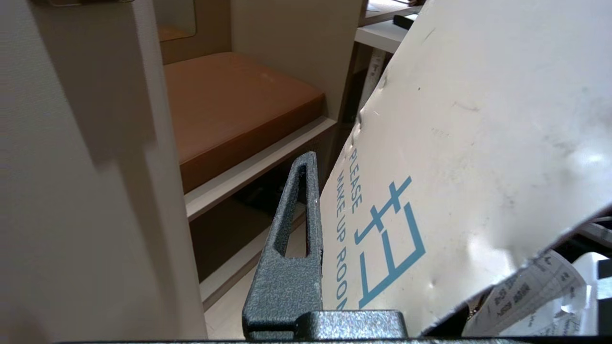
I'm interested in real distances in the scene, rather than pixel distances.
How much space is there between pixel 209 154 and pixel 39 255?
0.379 meters

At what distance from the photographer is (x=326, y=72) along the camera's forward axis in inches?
38.11

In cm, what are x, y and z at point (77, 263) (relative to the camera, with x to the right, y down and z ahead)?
(-26.9, 10.2, 36.1)

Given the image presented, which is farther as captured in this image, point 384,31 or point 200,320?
point 384,31

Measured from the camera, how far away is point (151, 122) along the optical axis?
0.369 m

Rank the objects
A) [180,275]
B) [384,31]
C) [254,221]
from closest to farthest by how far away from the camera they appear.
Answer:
[180,275]
[384,31]
[254,221]

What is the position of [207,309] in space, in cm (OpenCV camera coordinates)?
(-29.1, 38.9, 90.3)

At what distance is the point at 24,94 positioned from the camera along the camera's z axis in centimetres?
25.4

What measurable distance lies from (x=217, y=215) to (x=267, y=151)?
1.289 ft

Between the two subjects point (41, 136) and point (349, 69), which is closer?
point (41, 136)

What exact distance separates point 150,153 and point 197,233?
0.691 m

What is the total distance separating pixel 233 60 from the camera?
41.68 inches

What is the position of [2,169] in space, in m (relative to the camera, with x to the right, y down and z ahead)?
(-0.260, -0.006, 0.262)

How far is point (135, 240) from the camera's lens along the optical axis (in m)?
0.424

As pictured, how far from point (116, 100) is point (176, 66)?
71.2 cm

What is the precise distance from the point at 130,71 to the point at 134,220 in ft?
0.638

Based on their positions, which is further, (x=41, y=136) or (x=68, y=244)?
(x=68, y=244)

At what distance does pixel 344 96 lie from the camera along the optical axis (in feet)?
3.222

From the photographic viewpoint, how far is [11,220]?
28.4 cm

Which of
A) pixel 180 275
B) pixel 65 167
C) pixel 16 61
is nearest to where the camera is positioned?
pixel 16 61

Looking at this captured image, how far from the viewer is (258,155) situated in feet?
2.659

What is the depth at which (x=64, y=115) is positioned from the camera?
0.285 m

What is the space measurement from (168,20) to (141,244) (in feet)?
2.944
